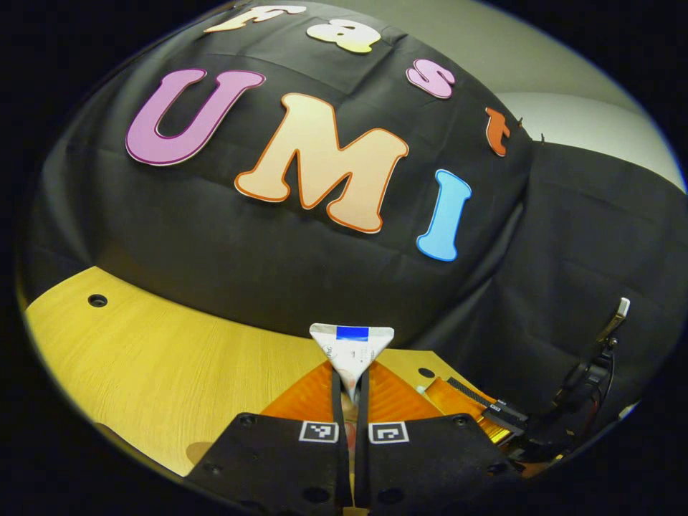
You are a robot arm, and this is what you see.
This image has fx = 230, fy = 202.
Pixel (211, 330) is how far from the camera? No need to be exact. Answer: about 40cm
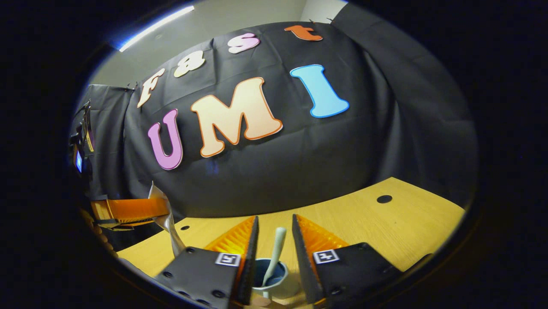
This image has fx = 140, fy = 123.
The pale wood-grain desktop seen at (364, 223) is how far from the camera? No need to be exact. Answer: about 26cm
